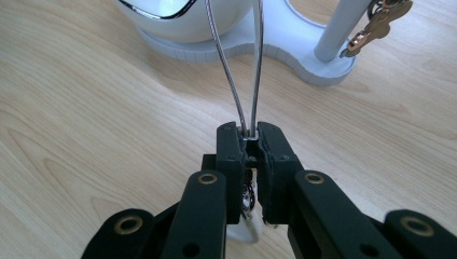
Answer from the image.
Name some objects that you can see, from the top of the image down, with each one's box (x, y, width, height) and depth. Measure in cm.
white glossy round object: [114, 0, 137, 42], 16.3 cm
brass key: [341, 0, 72, 57], 17.5 cm
light blue stand: [138, 0, 232, 86], 22.0 cm

